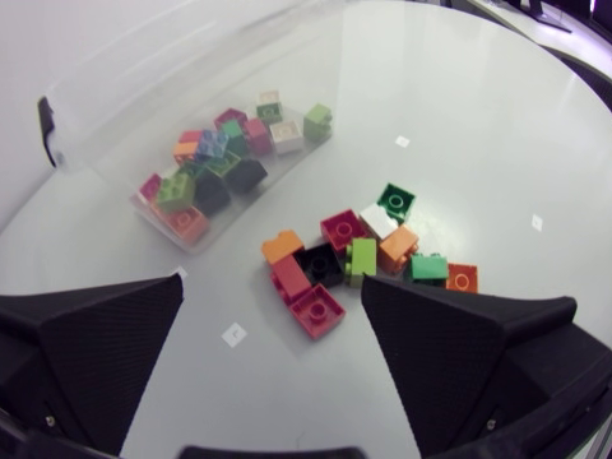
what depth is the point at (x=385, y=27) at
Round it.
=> The camera is 52 centimeters from the point at (x=385, y=27).
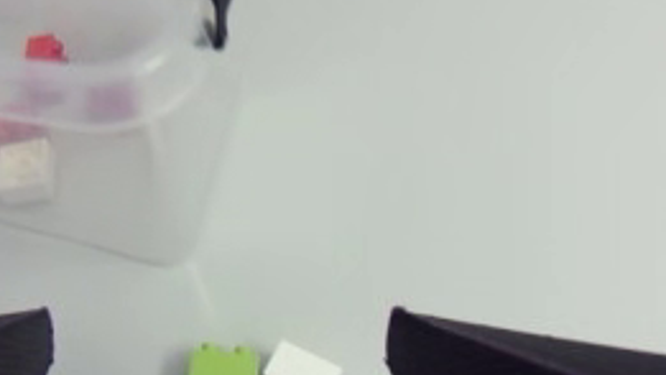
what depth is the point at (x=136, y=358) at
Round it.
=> The camera is 28 centimeters from the point at (x=136, y=358).
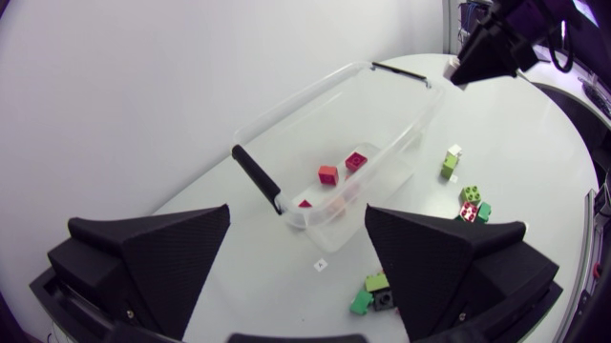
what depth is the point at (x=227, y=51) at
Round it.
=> The camera is 45 centimeters from the point at (x=227, y=51).
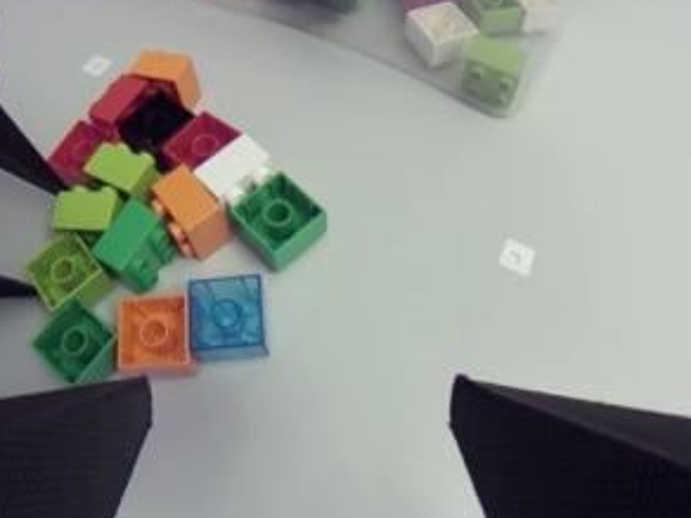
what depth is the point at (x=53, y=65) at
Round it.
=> The camera is 31 centimeters from the point at (x=53, y=65).
